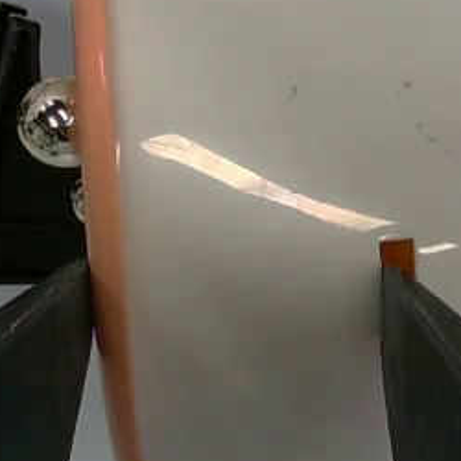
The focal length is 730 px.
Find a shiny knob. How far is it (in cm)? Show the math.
Position in the image: (48, 133)
Edges: (43, 82), (49, 165)
Span in the image = sqrt((49 - 43)^2 + (165 - 82)^2) = 83 px
True span ≈ 2.1 cm
Distance from the camera = focal length * true span / span in the image = 730 * 2.1 / 83 = 18.5 cm
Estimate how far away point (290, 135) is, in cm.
13.6
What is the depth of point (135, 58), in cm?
13.4
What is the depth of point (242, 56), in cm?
13.7
